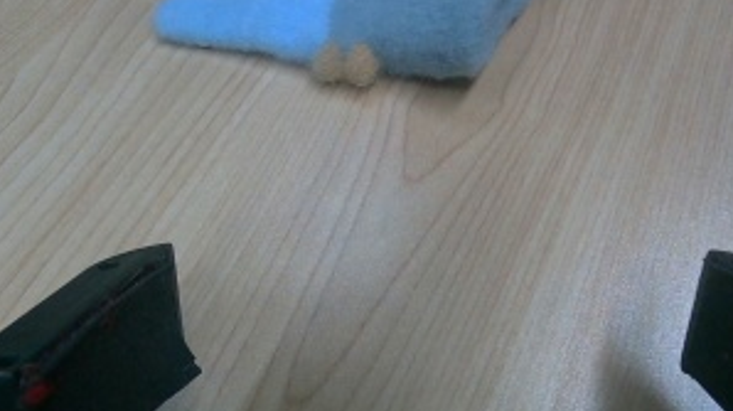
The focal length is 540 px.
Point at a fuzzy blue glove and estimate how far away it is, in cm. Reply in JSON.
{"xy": [407, 15], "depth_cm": 13.7}
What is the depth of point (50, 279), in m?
0.127
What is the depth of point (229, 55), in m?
0.159
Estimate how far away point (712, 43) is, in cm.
14.4
